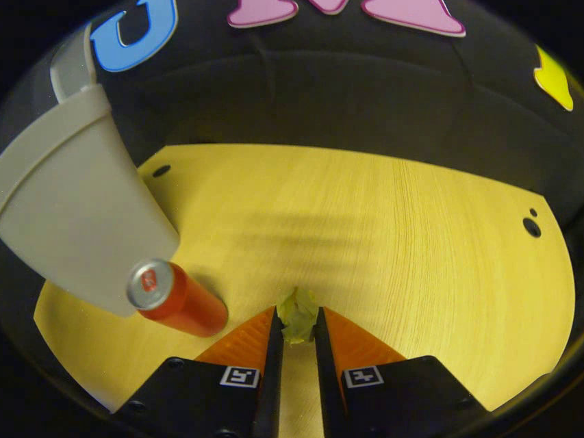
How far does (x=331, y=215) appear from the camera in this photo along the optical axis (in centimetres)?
34.0

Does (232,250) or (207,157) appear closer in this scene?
(232,250)

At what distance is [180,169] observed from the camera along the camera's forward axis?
0.49 meters

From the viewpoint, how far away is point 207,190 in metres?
0.42

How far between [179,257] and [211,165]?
0.28 metres

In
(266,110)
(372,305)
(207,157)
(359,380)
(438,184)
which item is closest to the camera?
(359,380)

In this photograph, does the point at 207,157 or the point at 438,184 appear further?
the point at 207,157

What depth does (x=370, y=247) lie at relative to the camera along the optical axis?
291mm

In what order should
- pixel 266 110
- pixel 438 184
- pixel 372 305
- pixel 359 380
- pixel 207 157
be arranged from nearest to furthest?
pixel 359 380
pixel 372 305
pixel 438 184
pixel 266 110
pixel 207 157

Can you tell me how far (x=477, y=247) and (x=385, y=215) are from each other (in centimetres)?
17.8

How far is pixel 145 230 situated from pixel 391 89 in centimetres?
45.9

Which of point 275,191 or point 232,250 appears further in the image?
point 275,191

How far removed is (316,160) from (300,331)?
0.40 m

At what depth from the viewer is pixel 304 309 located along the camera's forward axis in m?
0.13

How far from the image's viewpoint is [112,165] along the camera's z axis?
162 mm

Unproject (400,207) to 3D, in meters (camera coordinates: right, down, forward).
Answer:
(0.184, -0.022, 0.335)

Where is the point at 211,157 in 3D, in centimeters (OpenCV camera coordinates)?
(-20.3, -18.0, 50.8)

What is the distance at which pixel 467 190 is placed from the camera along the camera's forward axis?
0.34m

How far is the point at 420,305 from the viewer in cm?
22.0

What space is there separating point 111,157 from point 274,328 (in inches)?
9.10

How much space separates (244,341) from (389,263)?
23.5 centimetres

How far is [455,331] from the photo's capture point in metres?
0.18

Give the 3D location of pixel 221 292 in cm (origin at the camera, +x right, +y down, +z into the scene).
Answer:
(-9.4, 11.0, 26.4)
